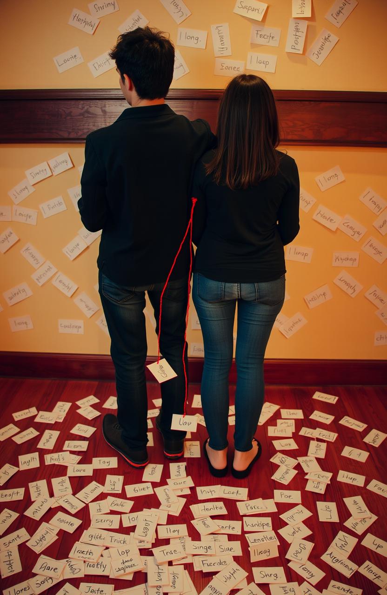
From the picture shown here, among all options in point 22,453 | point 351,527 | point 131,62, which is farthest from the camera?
point 22,453

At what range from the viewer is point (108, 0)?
5.74 feet

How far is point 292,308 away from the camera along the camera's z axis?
2131mm

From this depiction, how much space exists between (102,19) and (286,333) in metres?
1.58

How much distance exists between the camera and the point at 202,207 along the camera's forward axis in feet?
4.42

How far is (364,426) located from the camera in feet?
6.41

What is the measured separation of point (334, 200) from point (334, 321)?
23.1 inches

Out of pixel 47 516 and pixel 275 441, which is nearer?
pixel 47 516

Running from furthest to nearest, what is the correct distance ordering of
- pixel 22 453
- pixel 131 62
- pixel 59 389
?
pixel 59 389 → pixel 22 453 → pixel 131 62

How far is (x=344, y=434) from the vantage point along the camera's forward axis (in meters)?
1.91

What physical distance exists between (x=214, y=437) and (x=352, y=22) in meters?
1.70

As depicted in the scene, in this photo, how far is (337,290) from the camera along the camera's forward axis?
6.88ft

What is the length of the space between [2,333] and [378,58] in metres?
2.12

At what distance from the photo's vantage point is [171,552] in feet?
4.52

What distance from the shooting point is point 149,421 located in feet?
6.50

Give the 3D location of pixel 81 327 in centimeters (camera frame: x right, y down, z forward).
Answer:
(-56, 15, 221)

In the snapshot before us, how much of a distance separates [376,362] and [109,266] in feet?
4.89

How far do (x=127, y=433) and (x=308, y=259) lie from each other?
1104mm

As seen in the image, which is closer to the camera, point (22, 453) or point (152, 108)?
point (152, 108)

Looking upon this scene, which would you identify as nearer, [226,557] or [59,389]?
[226,557]

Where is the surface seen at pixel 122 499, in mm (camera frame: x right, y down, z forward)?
(-255, 721, 1580)

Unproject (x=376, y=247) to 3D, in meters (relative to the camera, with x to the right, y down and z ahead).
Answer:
(0.84, -0.23, 2.03)

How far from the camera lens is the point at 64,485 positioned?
162cm
